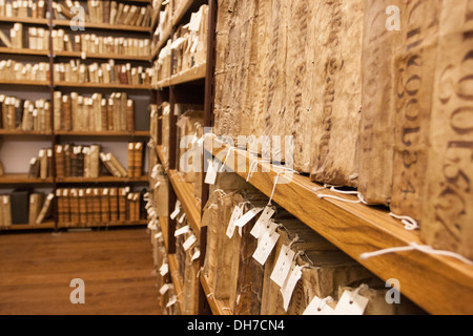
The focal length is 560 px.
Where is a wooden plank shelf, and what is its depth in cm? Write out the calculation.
Pixel: (104, 26)
Edges: (53, 22), (148, 29)
Size in the image = sqrt((148 - 53)^2 + (29 - 22)^2) = 95 px
True size: about 84.2 cm
Distance from the camera = focal length * true size / size in the image = 560 * 84.2 / 95 = 496.3 cm
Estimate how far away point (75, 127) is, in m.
4.911
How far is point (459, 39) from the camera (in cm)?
135.5
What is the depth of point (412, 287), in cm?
138.2
